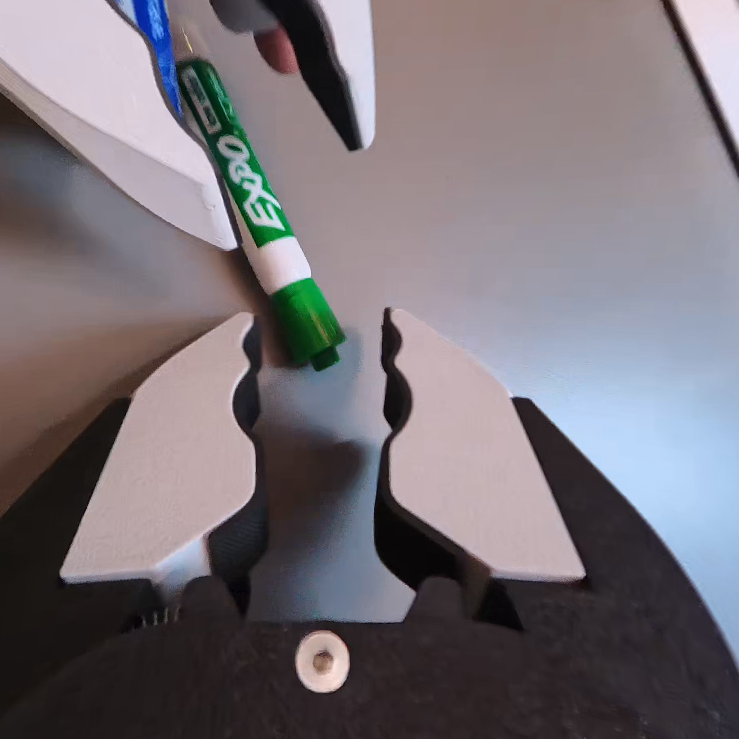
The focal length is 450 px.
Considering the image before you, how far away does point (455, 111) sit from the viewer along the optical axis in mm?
183

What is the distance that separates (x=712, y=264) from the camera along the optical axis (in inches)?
8.53

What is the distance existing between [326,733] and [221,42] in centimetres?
19.6

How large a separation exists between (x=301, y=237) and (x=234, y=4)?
6.8 centimetres

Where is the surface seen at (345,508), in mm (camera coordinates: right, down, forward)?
(-10, 45, 150)

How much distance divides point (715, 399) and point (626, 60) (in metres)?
0.158

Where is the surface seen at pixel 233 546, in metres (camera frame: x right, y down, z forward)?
(-0.022, 0.027, 0.070)

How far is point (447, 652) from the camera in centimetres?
5.3

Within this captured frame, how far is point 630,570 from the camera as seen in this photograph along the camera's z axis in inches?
2.70

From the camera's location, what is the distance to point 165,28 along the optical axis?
0.314 feet

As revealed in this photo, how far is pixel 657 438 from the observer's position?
0.195m

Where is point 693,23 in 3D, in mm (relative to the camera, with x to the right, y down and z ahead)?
(154, -168, 228)

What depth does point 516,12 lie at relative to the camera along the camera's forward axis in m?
0.199

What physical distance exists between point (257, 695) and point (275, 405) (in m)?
0.103

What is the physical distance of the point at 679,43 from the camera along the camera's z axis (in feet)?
0.752

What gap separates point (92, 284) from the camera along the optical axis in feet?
0.429

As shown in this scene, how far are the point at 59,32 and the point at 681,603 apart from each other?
4.99 inches
